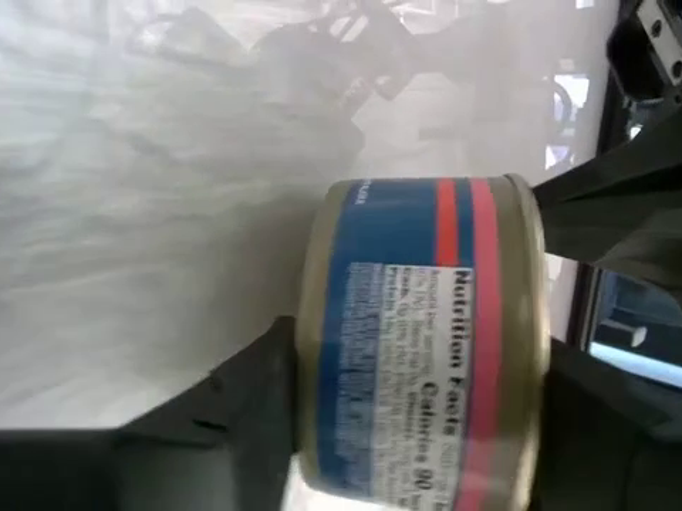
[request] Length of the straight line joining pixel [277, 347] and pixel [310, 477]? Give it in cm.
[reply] about 2.9 cm
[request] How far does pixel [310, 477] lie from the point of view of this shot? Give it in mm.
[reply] about 92 mm
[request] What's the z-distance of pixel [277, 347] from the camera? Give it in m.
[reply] about 0.086 m
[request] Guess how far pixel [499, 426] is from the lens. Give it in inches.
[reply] about 3.1 in
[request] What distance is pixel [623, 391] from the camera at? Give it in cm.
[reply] about 6.6 cm
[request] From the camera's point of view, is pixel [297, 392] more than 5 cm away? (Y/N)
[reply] Y
